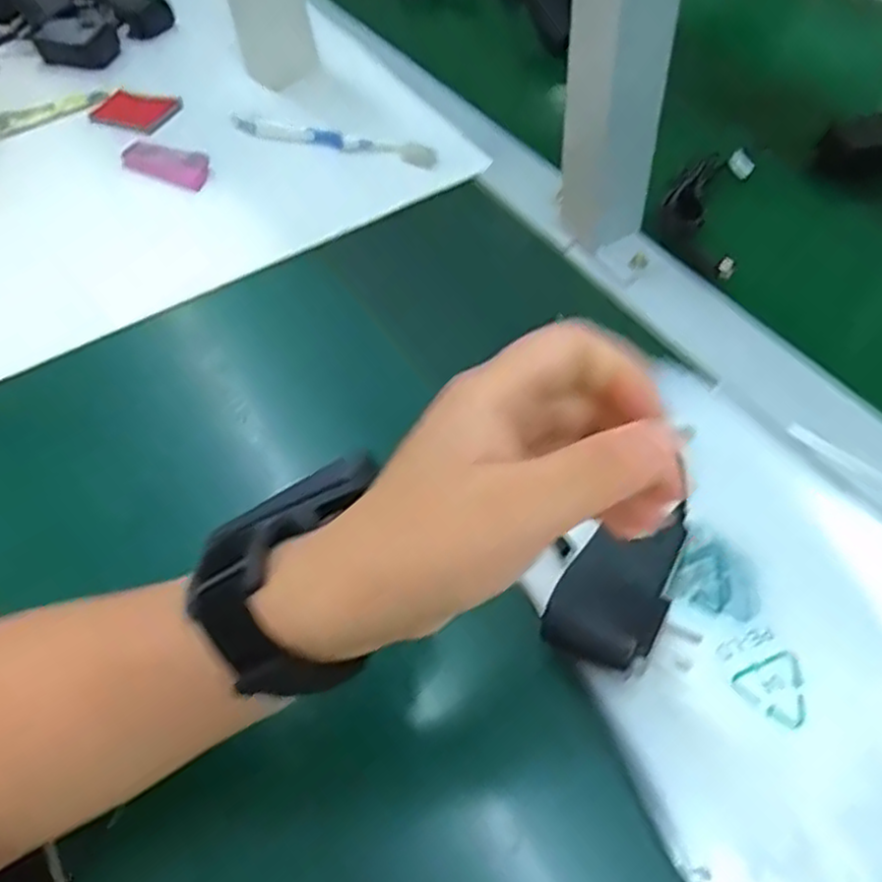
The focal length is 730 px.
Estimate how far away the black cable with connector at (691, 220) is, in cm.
52.1
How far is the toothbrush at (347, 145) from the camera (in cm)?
59.8
